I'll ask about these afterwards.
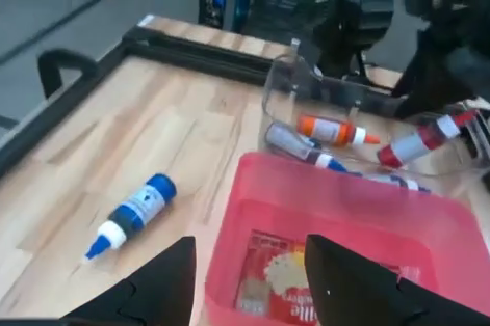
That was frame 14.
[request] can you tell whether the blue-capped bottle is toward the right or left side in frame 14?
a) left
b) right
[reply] a
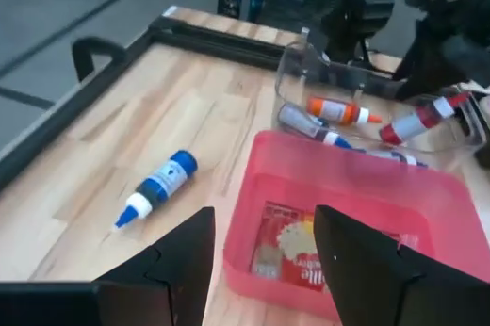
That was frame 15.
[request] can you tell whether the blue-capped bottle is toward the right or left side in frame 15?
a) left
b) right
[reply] a
